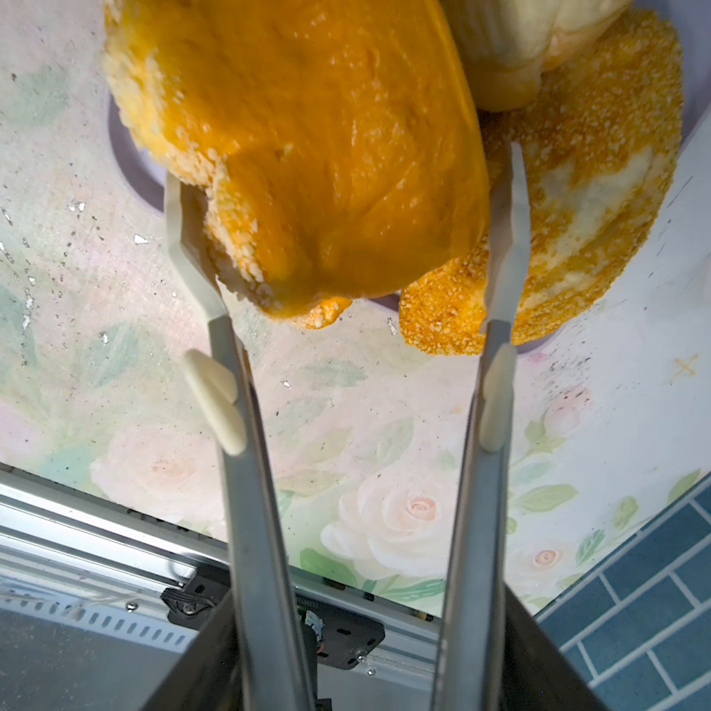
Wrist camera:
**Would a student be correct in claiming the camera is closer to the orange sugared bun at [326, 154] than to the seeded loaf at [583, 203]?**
yes

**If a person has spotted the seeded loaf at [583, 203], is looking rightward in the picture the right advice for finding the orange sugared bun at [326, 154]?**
no

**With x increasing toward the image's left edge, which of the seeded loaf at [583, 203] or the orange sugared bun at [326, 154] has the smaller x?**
the seeded loaf

